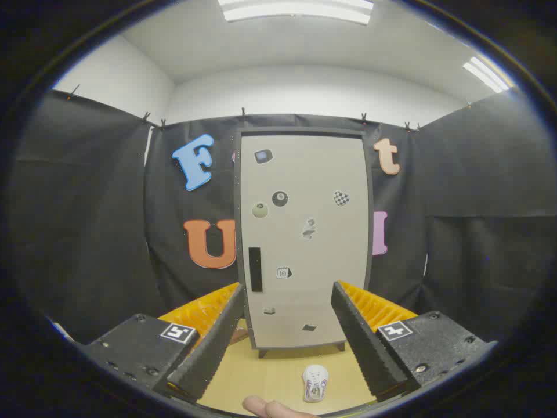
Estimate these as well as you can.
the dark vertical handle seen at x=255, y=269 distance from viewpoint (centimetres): 49.8
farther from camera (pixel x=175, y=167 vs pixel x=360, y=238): pixel x=175, y=167
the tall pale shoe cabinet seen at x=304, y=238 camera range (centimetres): 50.3
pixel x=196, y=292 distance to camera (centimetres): 93.3
